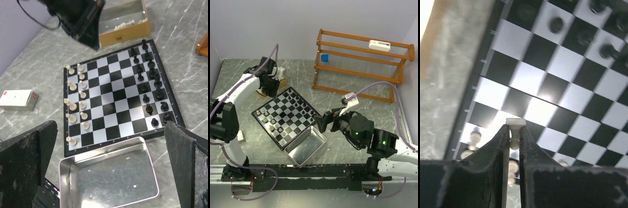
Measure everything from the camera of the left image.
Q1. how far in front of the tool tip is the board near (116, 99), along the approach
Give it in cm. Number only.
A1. 22.9

